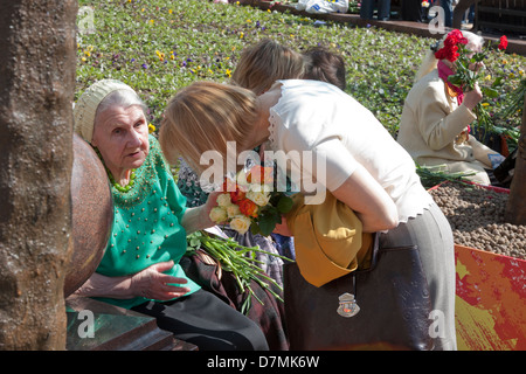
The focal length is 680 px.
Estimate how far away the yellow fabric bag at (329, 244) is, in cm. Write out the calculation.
Edge pixels: (299, 193), (337, 278)
Real size ≈ 31.4 cm
Size in pixels = √((337 - 299)² + (278 - 193)²) = 93 px
Depth = focal length · real size / size in pixels = 680 · 31.4 / 93 = 229.6 cm
